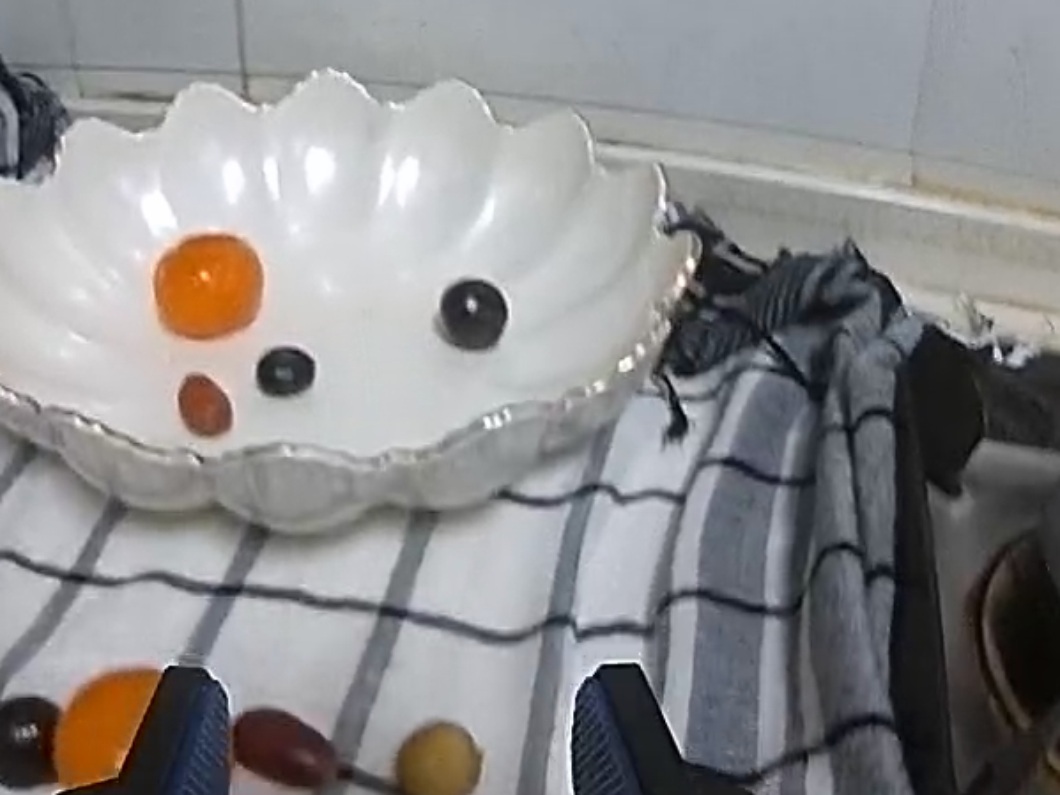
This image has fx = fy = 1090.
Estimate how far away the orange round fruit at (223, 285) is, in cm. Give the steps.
True size ~ 4.4 cm
Opposite edges: (154, 285), (262, 285)
Size in the image = 262 - 154 = 108 px
Depth = focal length * true size / size in the image = 1090 * 4.4 / 108 = 44.4 cm
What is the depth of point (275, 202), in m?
0.500
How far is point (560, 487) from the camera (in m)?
0.377
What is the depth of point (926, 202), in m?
0.470
